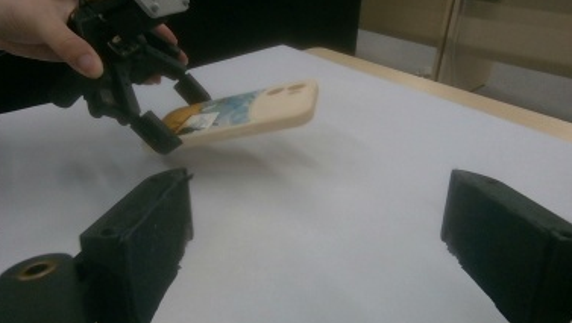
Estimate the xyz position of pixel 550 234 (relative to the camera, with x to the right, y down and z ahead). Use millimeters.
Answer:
(53, 15, 65)

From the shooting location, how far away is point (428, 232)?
254 mm

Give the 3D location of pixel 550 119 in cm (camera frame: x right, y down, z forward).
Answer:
(35.2, -5.7, 43.4)

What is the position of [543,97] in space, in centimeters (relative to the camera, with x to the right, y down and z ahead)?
(150.6, -37.2, 190.1)

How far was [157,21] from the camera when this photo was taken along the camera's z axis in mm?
264

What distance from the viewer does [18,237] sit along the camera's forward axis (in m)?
0.27

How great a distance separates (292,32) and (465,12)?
859 millimetres

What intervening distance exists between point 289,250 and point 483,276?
172 mm

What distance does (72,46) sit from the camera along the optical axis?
24.4 centimetres

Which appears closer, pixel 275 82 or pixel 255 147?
pixel 255 147

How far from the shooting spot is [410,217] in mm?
268

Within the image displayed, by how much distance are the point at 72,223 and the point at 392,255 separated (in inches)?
10.31

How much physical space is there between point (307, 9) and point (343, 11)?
200 mm

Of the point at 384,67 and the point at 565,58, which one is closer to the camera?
the point at 384,67

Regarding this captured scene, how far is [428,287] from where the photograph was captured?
0.701ft

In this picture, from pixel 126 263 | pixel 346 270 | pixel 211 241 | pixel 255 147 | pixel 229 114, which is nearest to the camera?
pixel 126 263

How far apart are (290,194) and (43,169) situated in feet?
0.88

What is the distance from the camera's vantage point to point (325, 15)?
1389mm

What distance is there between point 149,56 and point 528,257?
0.33 m

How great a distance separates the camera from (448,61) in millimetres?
1692

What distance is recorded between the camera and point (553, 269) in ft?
0.21

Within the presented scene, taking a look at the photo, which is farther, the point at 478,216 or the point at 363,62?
the point at 363,62

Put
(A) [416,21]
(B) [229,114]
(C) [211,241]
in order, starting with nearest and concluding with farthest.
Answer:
(C) [211,241]
(B) [229,114]
(A) [416,21]
